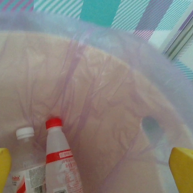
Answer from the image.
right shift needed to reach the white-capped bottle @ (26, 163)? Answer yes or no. No.
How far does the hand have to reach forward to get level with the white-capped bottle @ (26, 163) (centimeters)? 12.6
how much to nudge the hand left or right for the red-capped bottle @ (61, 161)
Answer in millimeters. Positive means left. +45
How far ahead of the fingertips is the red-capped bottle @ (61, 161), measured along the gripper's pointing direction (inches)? 4.6
